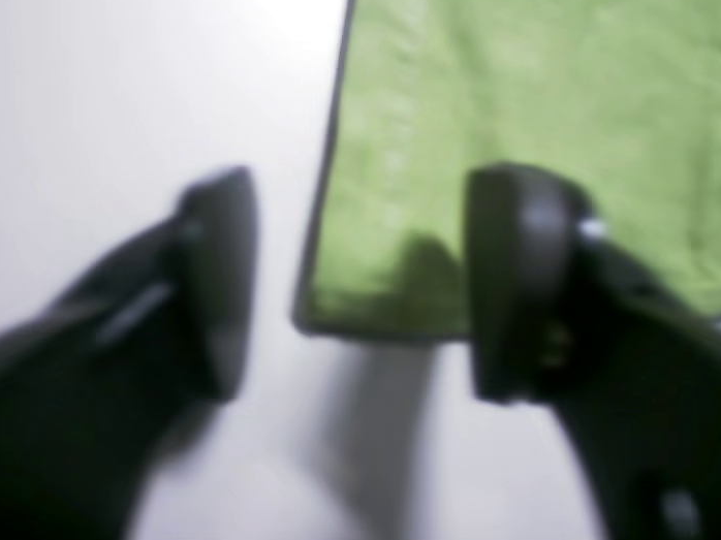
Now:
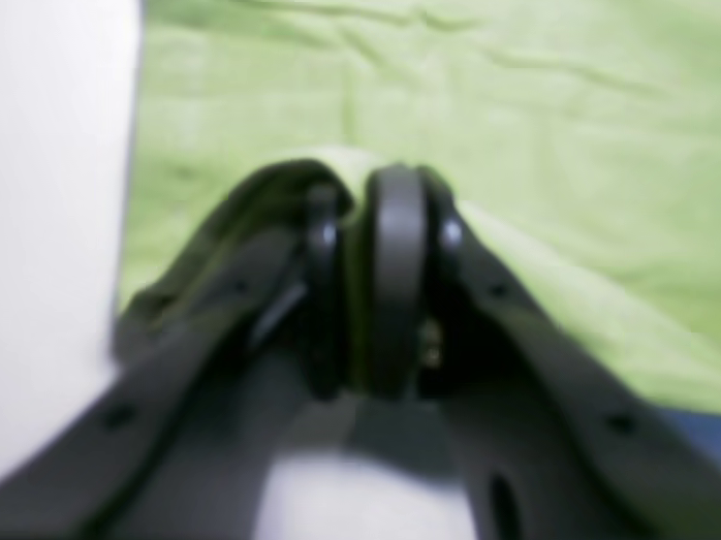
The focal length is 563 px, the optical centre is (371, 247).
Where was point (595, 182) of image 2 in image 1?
out of view
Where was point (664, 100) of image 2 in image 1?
out of view
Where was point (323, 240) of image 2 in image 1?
moved
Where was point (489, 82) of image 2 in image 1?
out of view
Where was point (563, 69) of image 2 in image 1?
out of view
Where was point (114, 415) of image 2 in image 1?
on the gripper
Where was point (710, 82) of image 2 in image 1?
out of view
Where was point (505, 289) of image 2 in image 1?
on the gripper
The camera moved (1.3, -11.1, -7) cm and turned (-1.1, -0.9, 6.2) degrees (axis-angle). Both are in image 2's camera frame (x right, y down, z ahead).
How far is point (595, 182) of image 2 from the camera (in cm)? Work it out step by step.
In image 1: out of view, so can't triangulate
Estimated depth ≈ 20.2 cm
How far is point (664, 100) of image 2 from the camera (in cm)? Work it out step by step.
In image 1: out of view, so can't triangulate
Estimated depth ≈ 21.0 cm
